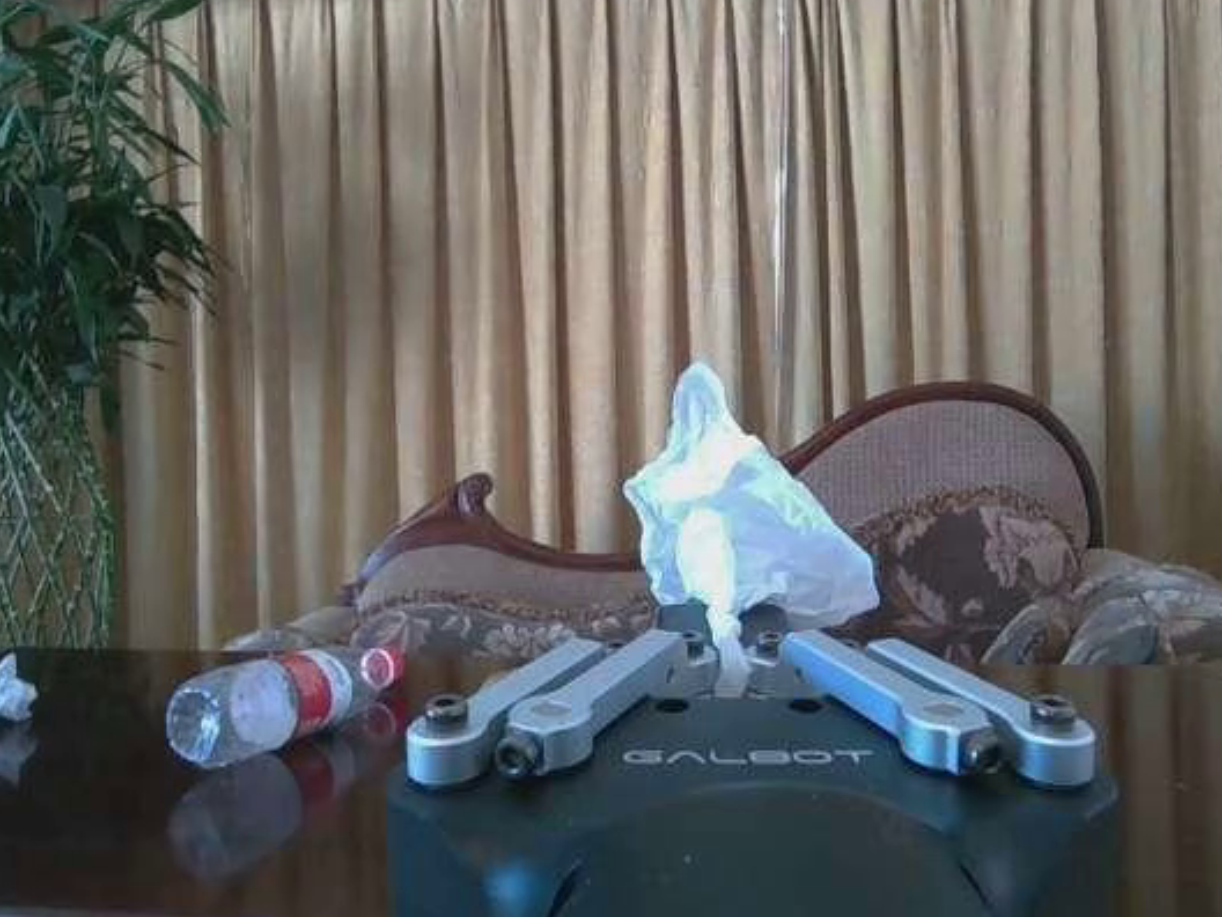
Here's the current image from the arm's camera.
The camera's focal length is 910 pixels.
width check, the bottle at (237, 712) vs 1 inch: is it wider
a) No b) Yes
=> b) Yes
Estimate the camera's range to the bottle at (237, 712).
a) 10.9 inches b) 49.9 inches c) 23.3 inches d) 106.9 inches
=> c) 23.3 inches
